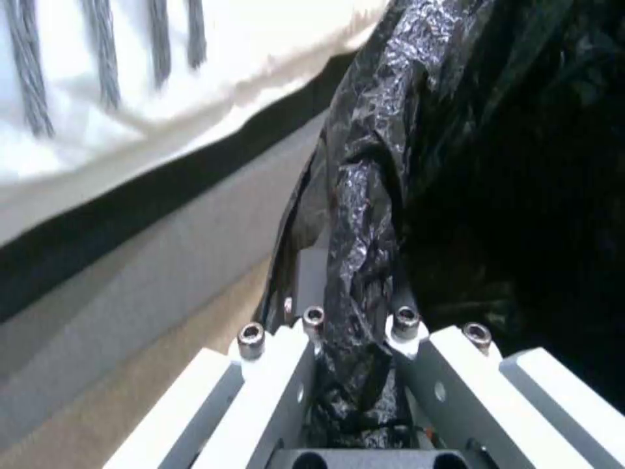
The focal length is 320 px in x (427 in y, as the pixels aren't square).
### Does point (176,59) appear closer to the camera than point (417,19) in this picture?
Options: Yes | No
No

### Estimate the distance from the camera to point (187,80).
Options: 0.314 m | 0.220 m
0.314 m

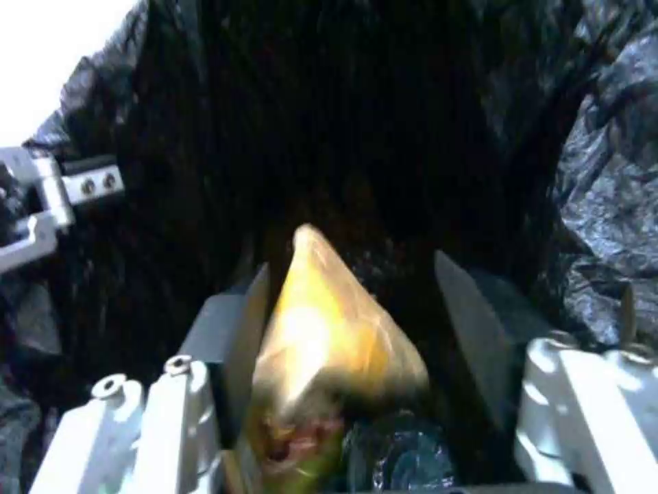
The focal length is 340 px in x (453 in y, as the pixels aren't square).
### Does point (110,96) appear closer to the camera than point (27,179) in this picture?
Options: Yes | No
No

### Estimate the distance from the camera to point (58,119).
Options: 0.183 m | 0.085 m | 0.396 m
0.183 m

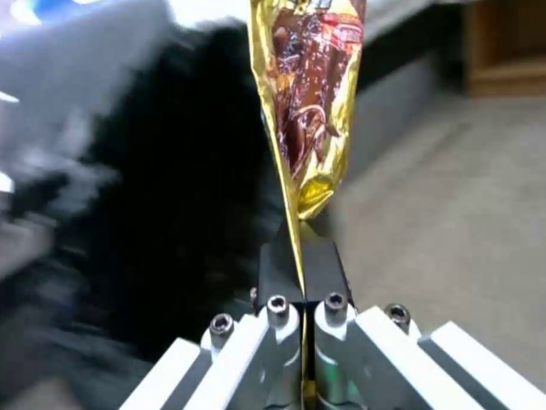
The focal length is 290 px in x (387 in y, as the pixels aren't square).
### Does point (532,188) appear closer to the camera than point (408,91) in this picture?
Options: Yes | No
Yes

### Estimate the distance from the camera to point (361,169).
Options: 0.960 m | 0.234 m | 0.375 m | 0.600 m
0.960 m

